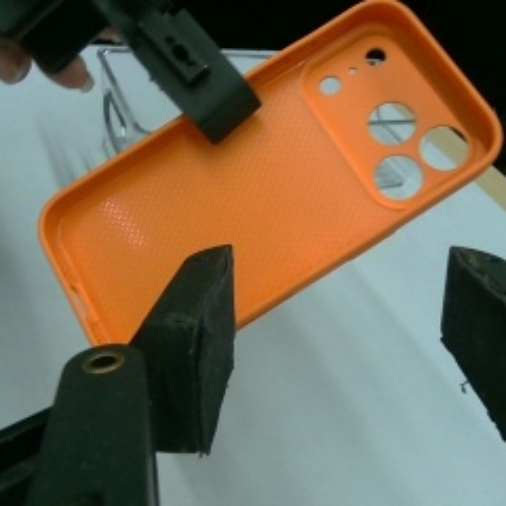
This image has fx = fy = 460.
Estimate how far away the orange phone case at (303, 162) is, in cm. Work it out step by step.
Actual span ≈ 15.4 cm
Opposite edges: (74, 308), (453, 68)
Span in pixels = √((453 − 74)² + (308 − 68)²) = 449 px
Depth = focal length × actual span ÷ span in pixels = 460 × 15.4 ÷ 449 = 15.8 cm
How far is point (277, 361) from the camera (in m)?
0.264
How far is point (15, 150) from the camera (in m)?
0.316
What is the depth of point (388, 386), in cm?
27.4
